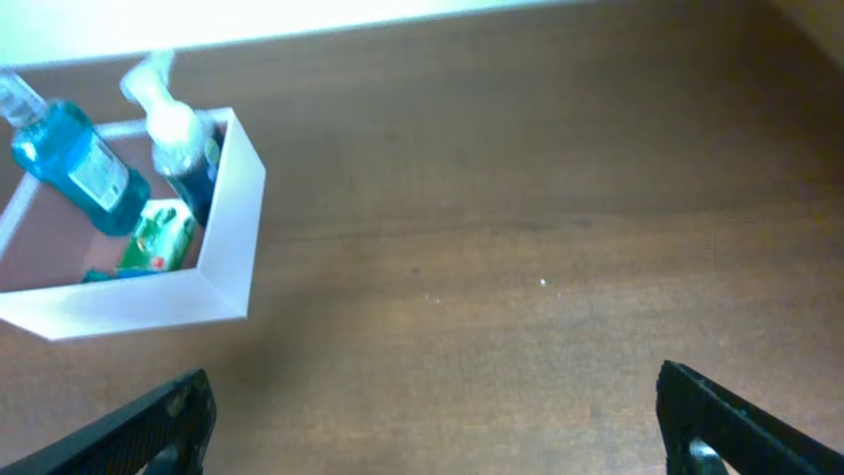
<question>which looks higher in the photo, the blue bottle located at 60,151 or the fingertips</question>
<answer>The blue bottle located at 60,151.</answer>
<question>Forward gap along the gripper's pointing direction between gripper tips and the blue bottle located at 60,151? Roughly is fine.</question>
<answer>30 cm.</answer>
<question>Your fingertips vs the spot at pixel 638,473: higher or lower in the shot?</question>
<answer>Higher.</answer>
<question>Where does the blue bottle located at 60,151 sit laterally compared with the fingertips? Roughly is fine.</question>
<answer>Left by 32 cm.</answer>
